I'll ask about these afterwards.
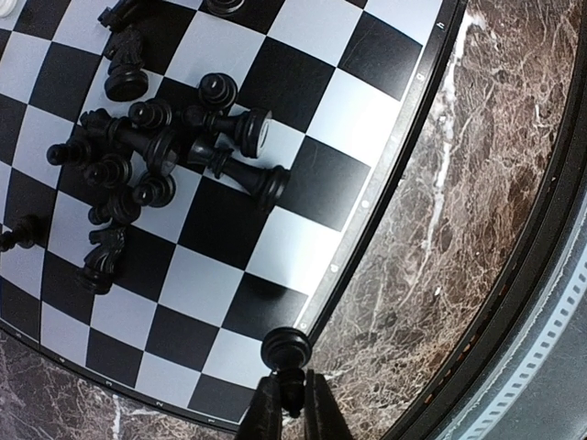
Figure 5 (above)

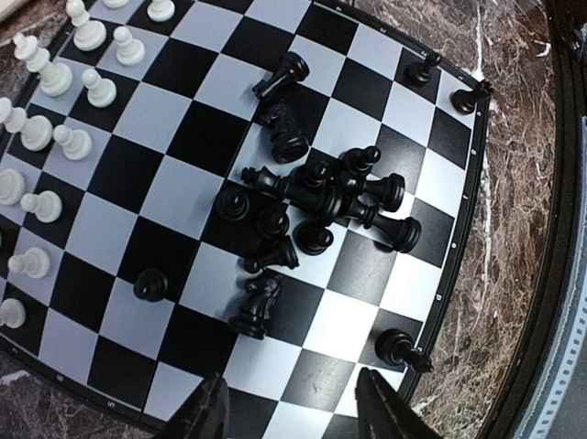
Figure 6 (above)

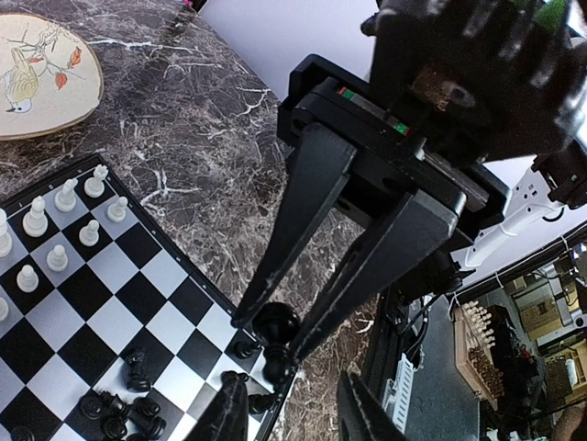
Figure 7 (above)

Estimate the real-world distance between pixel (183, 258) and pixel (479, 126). 25.5 cm
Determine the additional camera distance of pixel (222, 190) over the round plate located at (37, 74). 14.0 cm
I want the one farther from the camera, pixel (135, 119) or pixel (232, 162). pixel (232, 162)
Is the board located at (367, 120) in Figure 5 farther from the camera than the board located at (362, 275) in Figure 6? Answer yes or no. no
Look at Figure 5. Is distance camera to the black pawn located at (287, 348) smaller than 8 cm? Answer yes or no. no
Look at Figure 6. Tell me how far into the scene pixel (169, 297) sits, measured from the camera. 13.7 cm
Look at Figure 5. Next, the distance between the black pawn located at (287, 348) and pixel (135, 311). 7.9 cm
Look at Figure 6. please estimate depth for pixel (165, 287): 13.2 cm
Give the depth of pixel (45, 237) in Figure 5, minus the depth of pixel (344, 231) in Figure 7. -41.0 cm
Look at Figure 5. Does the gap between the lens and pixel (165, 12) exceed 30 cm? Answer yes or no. no
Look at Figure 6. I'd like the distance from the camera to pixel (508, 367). 18.9 cm
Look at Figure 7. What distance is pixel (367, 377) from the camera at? 38.4 cm
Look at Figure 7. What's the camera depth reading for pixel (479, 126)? 5.2 cm
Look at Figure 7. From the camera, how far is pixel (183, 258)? 26.6 cm
